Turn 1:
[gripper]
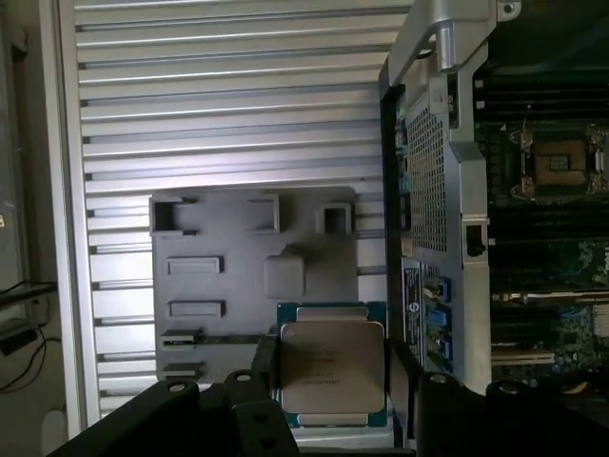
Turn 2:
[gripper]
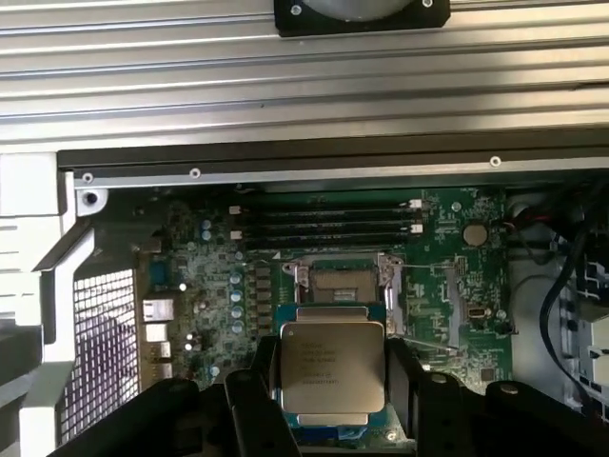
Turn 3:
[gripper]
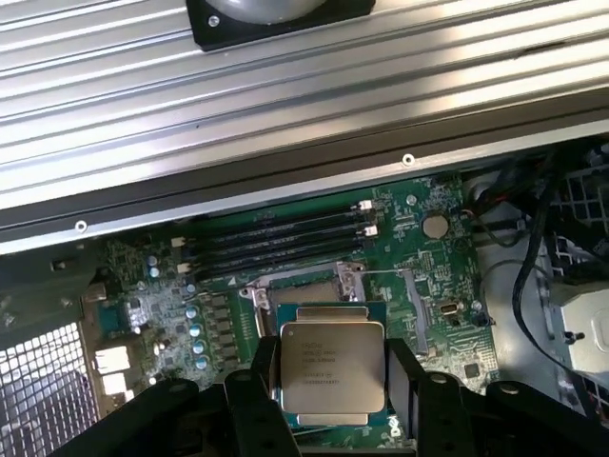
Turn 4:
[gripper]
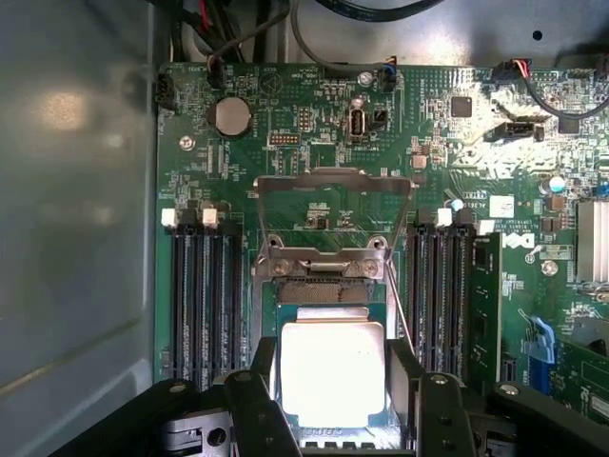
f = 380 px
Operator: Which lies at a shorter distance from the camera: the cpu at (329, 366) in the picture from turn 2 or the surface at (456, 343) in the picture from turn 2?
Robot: the cpu at (329, 366) in the picture from turn 2
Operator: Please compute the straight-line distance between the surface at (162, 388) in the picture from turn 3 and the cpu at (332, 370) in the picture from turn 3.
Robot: about 0.063 m
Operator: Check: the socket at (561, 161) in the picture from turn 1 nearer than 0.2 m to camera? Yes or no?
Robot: no
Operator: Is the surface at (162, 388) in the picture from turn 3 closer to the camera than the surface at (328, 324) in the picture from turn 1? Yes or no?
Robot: yes
